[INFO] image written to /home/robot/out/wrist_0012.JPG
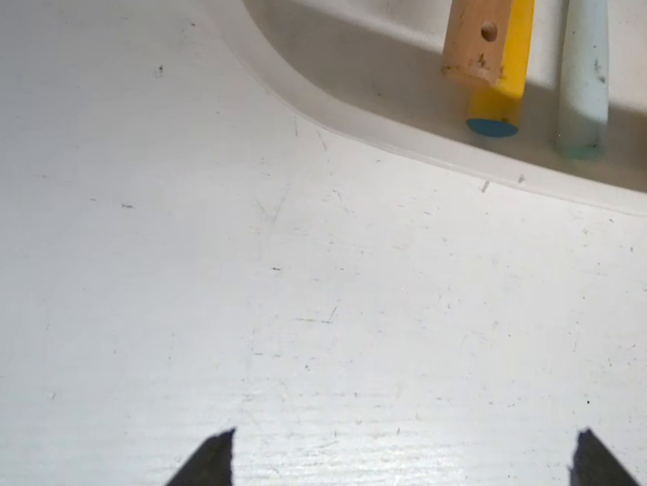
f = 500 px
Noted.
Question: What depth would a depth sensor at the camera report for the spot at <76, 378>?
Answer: ~21.7 centimeters.

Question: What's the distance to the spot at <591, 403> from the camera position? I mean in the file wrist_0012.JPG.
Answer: ~27.7 centimeters.

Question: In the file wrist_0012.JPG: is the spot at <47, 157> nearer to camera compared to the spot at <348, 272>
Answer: Yes.

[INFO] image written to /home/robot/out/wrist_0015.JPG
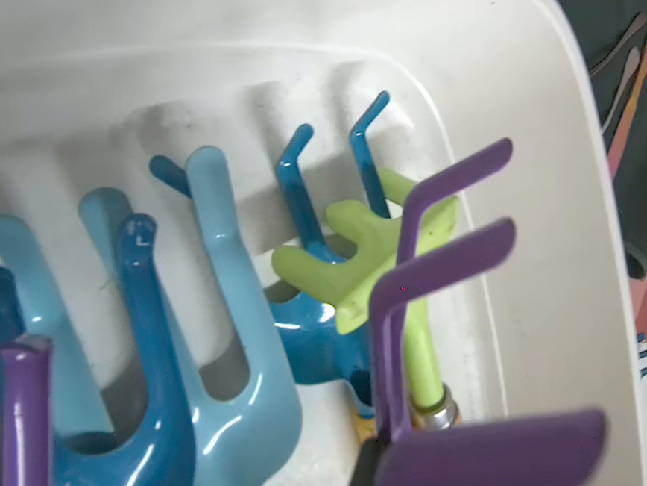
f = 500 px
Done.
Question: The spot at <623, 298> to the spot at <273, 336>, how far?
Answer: ~14.9 centimeters.

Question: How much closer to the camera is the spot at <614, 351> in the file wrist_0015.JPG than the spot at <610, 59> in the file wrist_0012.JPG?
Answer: 4.0 centimeters.

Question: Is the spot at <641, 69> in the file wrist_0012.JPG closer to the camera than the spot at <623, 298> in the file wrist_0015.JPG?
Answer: No.

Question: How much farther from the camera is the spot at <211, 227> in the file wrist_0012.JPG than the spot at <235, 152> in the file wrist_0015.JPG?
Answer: 4.5 centimeters.

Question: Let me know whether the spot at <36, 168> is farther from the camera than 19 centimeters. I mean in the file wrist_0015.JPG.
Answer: No.

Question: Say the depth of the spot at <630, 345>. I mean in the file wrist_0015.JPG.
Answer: ~21.1 centimeters.

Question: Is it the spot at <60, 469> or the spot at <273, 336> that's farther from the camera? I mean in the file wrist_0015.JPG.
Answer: The spot at <273, 336>.

